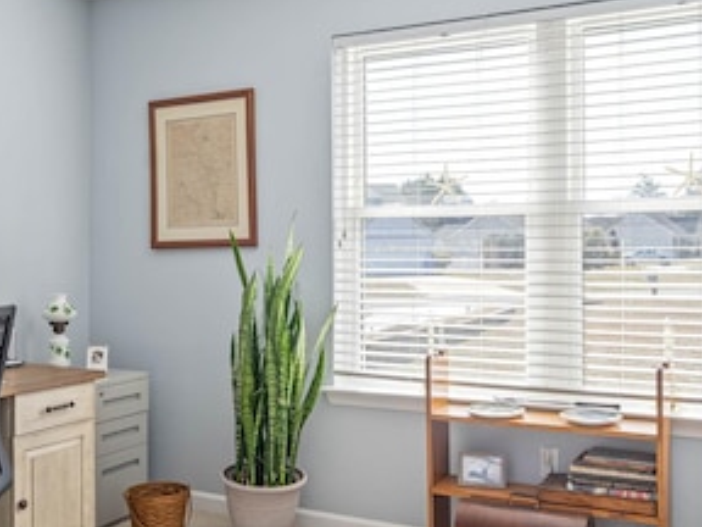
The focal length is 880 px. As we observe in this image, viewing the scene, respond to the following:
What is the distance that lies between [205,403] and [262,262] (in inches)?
29.6

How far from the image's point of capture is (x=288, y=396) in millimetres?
3663

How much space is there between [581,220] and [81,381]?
207cm

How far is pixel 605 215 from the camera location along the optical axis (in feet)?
11.4

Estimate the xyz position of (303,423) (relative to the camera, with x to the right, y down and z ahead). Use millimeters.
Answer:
(-214, 696, 3841)

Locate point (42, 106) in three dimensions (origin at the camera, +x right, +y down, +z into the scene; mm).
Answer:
(-1529, -778, 4260)

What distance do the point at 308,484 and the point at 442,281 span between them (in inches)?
43.9

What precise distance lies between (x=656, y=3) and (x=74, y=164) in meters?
2.80

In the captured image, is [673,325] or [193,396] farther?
[193,396]

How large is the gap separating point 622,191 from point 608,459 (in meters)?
1.00

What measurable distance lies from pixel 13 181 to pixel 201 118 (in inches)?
37.2

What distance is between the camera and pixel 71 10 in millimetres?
4428

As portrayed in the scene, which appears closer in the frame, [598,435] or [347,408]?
[598,435]

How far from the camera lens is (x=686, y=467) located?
3.30 metres

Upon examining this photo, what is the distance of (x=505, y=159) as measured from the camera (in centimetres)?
364

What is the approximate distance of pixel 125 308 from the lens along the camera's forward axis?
175 inches

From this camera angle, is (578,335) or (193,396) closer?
(578,335)

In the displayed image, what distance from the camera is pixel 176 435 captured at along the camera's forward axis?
4306mm

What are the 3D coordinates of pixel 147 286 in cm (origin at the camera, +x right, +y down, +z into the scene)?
(-103, 12, 439)

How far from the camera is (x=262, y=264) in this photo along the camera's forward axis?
4.12 metres

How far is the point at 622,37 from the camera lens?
344cm
